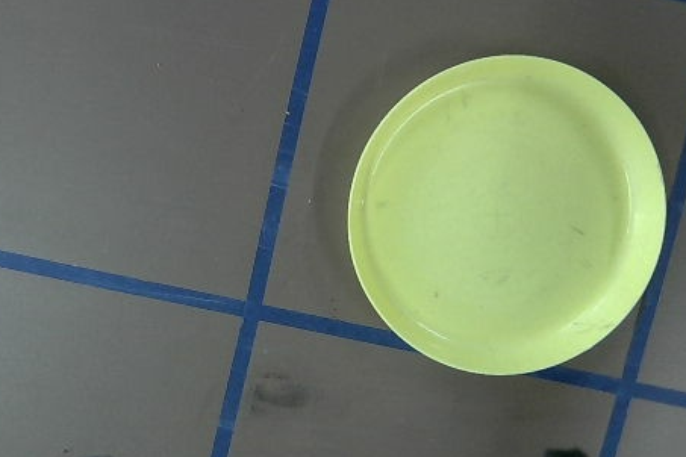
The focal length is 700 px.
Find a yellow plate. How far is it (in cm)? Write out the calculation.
Location: (509, 215)
Opposite edges: (347, 214), (667, 214)
Size in the image = 667 - 347 = 320 px
Actual size ≈ 18.6 cm
Depth = focal length * actual size / size in the image = 700 * 18.6 / 320 = 40.7 cm
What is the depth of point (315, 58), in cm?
40.5
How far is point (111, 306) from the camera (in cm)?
41.7
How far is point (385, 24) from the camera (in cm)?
40.5
